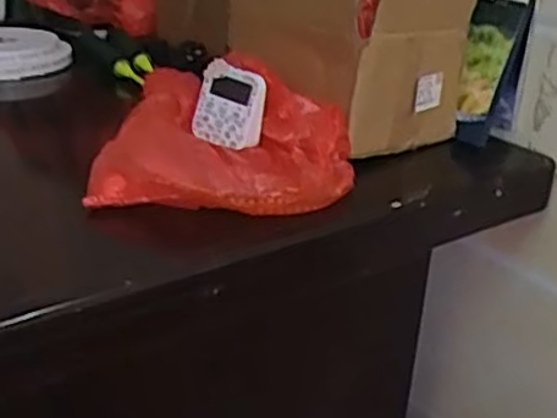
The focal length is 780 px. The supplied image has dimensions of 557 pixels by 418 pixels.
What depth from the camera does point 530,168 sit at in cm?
86.1

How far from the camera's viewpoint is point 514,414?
1.035 meters

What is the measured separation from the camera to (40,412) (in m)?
0.715

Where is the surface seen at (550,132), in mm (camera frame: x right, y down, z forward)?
(316, -89, 899)

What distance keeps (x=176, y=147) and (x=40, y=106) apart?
0.434m

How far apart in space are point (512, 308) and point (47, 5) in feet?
2.583

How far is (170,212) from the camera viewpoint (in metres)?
0.696

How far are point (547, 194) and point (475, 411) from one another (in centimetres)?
35.2

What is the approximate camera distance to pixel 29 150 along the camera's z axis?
4.197 ft

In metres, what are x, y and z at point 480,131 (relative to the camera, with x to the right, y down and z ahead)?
(0.235, -0.090, 0.902)

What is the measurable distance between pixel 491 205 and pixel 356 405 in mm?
276

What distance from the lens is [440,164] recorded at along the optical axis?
0.897 meters

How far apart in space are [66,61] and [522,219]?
628mm

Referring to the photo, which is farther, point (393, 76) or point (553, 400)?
point (553, 400)

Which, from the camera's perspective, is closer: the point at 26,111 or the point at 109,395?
the point at 109,395

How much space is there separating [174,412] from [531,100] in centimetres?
53.2

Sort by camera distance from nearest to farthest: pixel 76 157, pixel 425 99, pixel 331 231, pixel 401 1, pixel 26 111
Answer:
pixel 331 231
pixel 401 1
pixel 425 99
pixel 26 111
pixel 76 157

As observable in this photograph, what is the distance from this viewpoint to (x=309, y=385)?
0.826 metres

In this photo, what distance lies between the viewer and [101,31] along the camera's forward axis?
114.8 centimetres

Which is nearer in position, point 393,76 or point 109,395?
point 109,395

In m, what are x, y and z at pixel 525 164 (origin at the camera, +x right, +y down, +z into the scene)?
(0.276, -0.050, 0.865)

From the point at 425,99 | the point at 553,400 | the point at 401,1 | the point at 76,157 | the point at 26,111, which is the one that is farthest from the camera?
the point at 76,157

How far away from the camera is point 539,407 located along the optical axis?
1007mm
